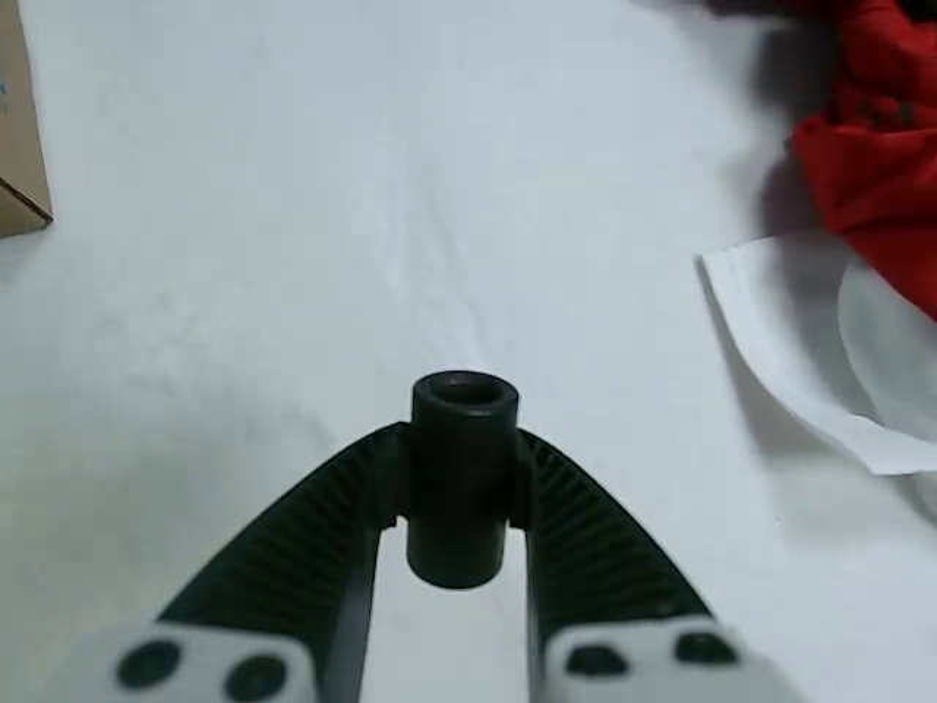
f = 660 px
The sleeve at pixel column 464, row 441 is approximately 2.1 centimeters in width.
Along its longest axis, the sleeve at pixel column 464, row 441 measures 4.6 centimeters.
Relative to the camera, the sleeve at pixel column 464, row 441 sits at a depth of 12.6 centimeters.
